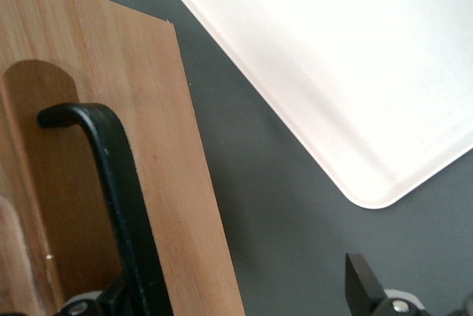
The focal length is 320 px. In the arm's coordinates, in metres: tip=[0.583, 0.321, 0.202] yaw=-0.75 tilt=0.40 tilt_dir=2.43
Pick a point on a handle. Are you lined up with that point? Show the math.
Handle: pixel (122, 199)
Spot straight below the gripper: (338, 168)
Error right in the image ≈ -0.020 m
Error up in the image ≈ 0.043 m (measured in the arm's xy plane; from this camera angle, the point appears below the landing spot)
Image right, in the arm's axes = (cos(yaw), sin(yaw)) = (cos(-0.75), sin(-0.75)) = (0.732, -0.682)
Image up, in the arm's axes = (-sin(yaw), cos(yaw)) = (0.682, 0.732)
Move = error right * image right + error up * image up = -0.020 * (0.732, -0.682) + 0.043 * (0.682, 0.732) = (0.015, 0.045) m
Target = tip + move = (0.583, 0.321) + (0.015, 0.045) = (0.598, 0.366) m
Length of the move = sqrt(0.015^2 + 0.045^2) = 0.047 m
Lined up (within 0.02 m)? 0.047 >= 0.02, so no
